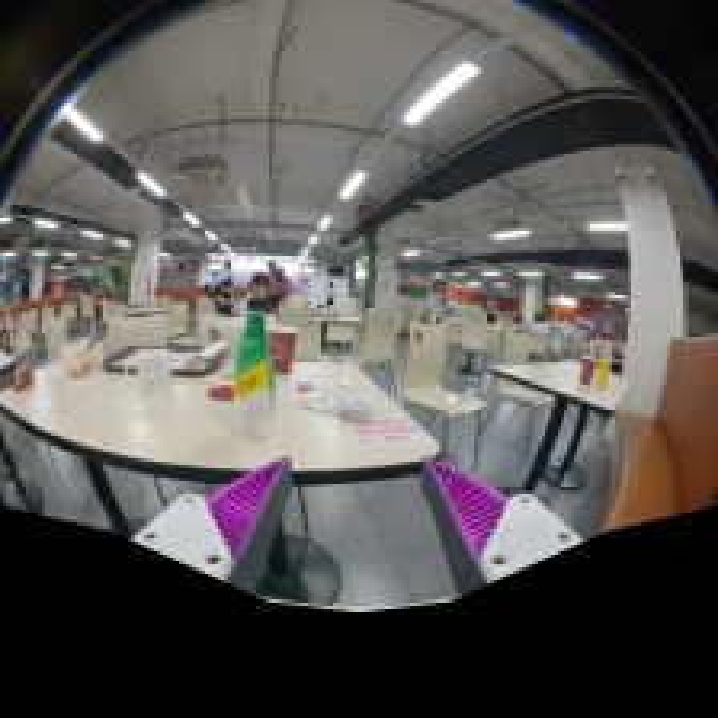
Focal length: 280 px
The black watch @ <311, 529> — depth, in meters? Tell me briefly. I can't find the black watch in this picture.
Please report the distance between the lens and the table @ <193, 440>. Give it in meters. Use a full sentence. The distance from the camera to the table @ <193, 440> is 0.36 meters.
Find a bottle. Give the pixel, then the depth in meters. <254, 363>, 0.37 meters
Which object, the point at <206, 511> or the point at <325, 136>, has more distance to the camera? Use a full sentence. In this photo, of the point at <206, 511> and the point at <325, 136>, the more distant one is the point at <325, 136>.
